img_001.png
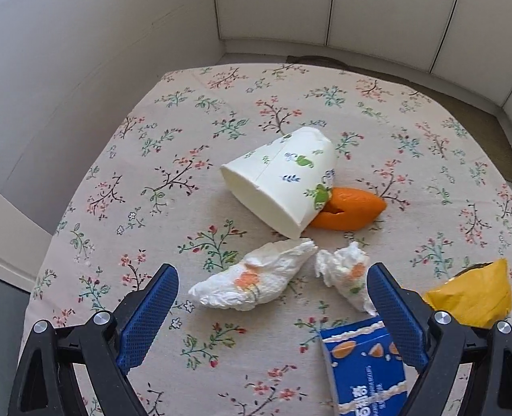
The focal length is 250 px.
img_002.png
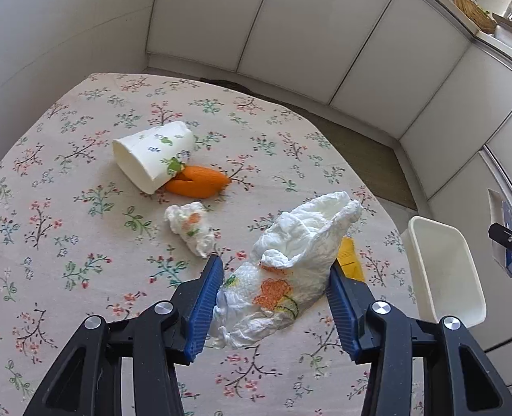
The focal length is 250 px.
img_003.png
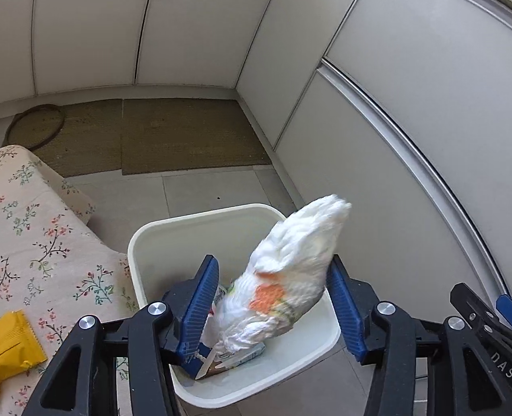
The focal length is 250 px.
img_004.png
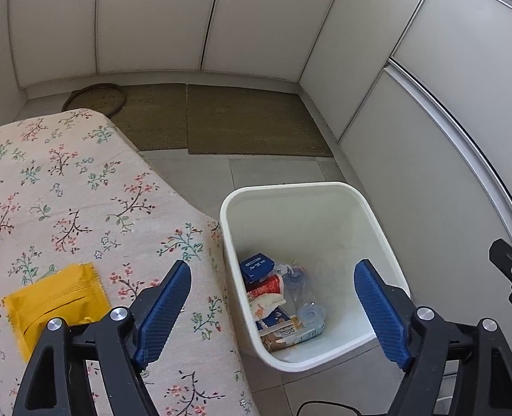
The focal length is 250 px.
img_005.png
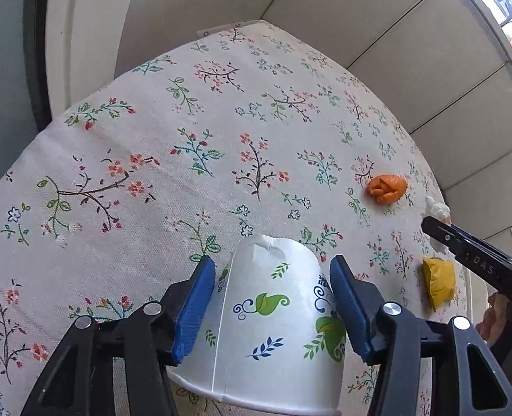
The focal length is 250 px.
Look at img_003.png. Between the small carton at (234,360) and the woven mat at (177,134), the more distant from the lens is the woven mat.
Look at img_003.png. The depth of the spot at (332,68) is 47.8 centimeters.
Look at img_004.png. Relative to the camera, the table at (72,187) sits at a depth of 24.8 centimeters.
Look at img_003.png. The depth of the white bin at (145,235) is 27.8 centimeters.
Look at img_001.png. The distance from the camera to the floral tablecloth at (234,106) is 27.2 centimeters.
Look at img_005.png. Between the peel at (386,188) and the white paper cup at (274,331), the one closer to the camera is the white paper cup.
